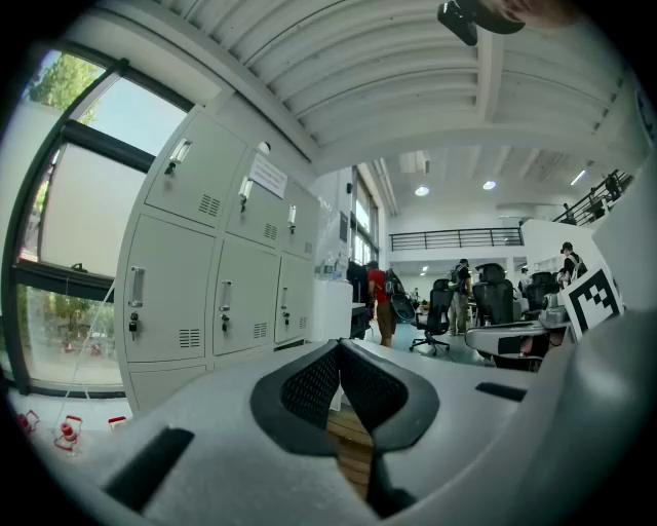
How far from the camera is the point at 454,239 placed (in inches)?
203.50

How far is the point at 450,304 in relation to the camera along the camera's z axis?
2.069m

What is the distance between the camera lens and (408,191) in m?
5.381

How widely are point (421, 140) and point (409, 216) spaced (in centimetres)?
555.0

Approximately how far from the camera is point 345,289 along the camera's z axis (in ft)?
4.126

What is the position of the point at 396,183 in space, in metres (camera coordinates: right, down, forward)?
(2.349, -2.951, 5.084)

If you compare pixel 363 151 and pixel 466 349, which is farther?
pixel 466 349

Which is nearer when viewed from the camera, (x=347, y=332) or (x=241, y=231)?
(x=241, y=231)

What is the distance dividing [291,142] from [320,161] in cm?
40.5

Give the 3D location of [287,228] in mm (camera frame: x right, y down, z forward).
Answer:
(-235, -186, 791)

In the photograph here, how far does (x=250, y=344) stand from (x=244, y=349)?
34 millimetres

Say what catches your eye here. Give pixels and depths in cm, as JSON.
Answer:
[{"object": "lockers", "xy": [222, 298], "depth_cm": 47.8}]

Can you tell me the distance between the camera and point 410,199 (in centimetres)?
581.4

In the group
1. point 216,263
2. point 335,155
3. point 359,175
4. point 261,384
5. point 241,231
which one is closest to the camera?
point 261,384

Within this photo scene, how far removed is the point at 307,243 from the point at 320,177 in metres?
1.396

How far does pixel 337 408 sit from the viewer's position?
79.2cm

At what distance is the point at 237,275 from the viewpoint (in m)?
0.540

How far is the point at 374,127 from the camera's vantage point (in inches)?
51.03
